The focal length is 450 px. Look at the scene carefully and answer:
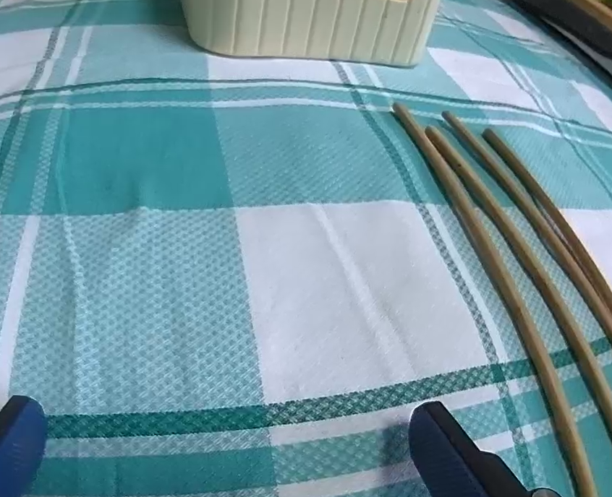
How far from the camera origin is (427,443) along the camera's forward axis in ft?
0.326

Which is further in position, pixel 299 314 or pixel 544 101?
pixel 544 101

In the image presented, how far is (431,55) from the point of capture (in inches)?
12.00

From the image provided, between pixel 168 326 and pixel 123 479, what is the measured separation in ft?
0.151

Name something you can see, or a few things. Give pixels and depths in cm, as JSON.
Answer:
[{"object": "teal plaid tablecloth", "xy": [99, 263], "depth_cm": 12.9}, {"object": "cream ribbed holder", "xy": [316, 3], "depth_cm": 22.4}]

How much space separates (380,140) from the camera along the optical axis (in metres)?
0.204

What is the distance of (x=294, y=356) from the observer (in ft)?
0.407

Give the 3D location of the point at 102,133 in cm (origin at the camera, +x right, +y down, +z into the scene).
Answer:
(-8.4, -5.1, 17.1)

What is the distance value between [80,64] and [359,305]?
194 mm

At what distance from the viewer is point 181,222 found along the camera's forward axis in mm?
147

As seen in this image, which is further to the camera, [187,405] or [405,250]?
[405,250]

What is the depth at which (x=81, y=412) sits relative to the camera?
0.099 m

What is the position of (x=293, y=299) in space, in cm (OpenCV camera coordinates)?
(-0.4, 1.6, 13.7)

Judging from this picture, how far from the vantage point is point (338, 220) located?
0.536 ft

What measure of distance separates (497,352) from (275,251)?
0.273ft

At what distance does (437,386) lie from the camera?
4.98 inches

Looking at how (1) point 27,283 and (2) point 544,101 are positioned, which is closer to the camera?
(1) point 27,283

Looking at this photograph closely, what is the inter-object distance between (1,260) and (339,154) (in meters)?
0.139
